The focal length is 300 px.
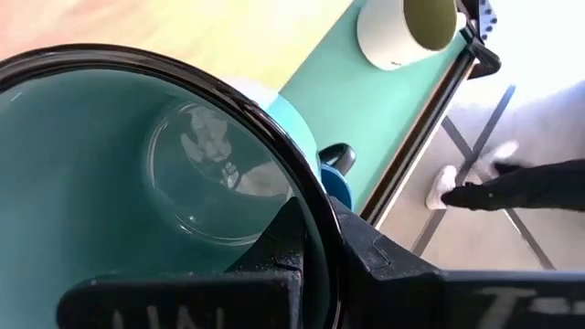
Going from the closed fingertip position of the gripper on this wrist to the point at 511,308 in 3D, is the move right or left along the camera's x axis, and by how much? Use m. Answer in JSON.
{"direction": "right", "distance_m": 0.018}

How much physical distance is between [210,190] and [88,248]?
55 millimetres

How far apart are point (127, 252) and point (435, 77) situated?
501 mm

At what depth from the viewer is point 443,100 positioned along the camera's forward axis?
0.48m

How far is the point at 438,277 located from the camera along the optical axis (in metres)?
0.04

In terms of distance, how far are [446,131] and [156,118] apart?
1605 mm

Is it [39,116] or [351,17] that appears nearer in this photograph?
[39,116]

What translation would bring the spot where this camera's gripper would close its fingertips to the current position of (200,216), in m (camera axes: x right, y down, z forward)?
(-0.056, 0.007, 0.039)

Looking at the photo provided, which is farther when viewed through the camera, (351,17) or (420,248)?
(420,248)

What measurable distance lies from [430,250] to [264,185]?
1.69 meters

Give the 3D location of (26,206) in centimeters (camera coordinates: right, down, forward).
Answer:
(-9.5, 1.5, 10.6)

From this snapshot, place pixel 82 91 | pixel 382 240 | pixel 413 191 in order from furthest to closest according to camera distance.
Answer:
1. pixel 413 191
2. pixel 82 91
3. pixel 382 240

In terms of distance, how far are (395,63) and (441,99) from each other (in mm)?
137

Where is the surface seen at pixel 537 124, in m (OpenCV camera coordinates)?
(1.547, -0.251, 1.854)

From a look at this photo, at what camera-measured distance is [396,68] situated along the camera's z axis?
0.41 meters

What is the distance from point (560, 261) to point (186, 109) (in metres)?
2.81

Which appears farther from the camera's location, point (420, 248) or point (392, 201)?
point (420, 248)

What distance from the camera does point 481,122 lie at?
161.0cm

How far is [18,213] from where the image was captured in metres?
0.10

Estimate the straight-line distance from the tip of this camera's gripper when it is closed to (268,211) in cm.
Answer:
3.7

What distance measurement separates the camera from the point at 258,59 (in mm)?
210

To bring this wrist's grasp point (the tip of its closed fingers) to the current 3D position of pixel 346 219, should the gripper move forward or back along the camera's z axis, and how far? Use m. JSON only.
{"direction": "back", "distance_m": 0.023}

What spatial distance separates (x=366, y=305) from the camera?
61 millimetres

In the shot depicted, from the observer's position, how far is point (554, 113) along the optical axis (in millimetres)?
1928

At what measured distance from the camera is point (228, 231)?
0.15 metres

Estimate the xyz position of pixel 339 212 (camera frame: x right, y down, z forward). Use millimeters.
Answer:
(15, 15, 92)

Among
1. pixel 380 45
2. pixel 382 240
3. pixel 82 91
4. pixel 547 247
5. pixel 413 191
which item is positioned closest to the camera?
pixel 382 240
